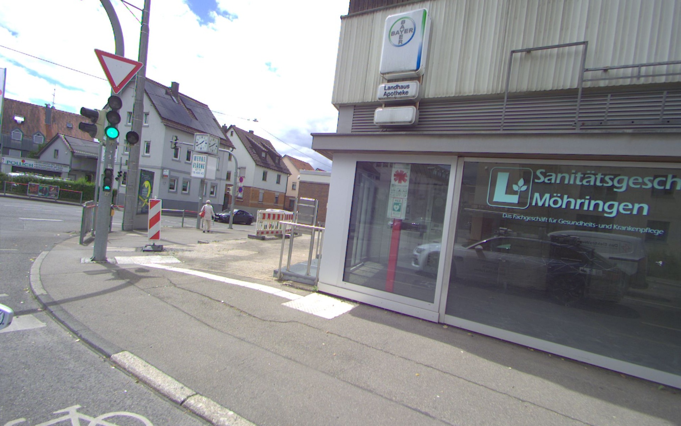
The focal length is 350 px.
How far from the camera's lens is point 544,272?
822 centimetres

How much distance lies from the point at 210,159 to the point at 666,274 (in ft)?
63.9

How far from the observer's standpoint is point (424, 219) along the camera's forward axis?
512cm

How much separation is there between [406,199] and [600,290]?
19.1ft

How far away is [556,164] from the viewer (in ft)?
14.4

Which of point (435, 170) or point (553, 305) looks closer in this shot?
point (435, 170)

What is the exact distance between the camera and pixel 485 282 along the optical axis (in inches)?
338

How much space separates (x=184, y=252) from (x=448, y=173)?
290 inches

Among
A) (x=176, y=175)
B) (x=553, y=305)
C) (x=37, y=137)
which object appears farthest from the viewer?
(x=37, y=137)

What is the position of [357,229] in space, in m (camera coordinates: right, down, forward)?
(0.25, 0.10, 5.71)

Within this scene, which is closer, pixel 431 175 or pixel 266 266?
pixel 431 175

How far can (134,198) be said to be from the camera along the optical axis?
14.3 metres

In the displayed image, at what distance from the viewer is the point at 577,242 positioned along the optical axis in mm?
13445

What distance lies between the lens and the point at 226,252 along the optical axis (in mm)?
9790

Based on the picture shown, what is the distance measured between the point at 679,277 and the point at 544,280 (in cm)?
262

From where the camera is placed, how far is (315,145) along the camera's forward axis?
575cm

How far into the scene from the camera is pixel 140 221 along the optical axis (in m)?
15.7

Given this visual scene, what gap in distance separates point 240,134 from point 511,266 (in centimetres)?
4655

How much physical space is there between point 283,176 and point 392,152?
165 feet

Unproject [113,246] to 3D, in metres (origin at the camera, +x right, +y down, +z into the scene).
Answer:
(-6.12, 0.63, 9.37)

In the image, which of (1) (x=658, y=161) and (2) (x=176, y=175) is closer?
(1) (x=658, y=161)

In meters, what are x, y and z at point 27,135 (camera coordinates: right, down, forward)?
(-48.63, -12.90, 54.19)

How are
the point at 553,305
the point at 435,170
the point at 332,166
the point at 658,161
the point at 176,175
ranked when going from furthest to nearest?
1. the point at 176,175
2. the point at 553,305
3. the point at 332,166
4. the point at 435,170
5. the point at 658,161
